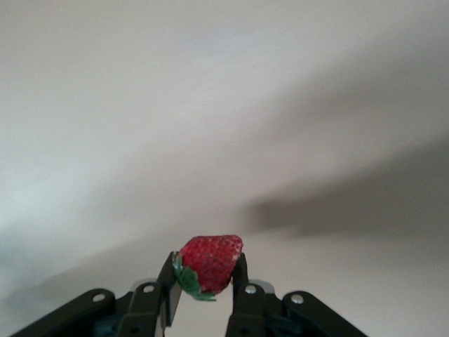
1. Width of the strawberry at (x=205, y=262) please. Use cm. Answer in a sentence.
The strawberry at (x=205, y=262) has a width of 3 cm.
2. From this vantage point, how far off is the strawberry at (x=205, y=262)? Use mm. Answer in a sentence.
The strawberry at (x=205, y=262) appears at a camera distance of 130 mm.
